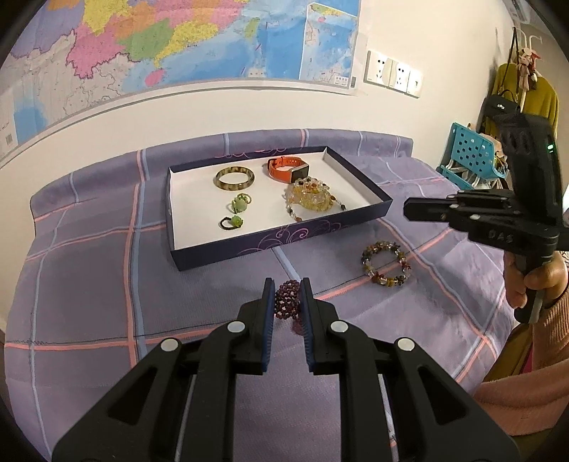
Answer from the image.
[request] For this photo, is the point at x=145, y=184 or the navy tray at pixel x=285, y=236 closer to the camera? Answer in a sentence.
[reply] I'd say the navy tray at pixel x=285, y=236.
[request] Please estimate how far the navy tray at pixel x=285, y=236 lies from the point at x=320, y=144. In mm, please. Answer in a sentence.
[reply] My estimate is 319 millimetres.
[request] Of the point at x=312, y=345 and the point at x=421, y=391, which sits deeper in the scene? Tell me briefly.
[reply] The point at x=312, y=345.
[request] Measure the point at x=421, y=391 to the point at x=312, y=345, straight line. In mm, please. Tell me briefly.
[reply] Just about 44 millimetres.
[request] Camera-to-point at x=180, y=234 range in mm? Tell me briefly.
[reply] Looks like 241 millimetres.
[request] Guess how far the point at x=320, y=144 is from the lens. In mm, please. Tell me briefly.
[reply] Maybe 472 millimetres.
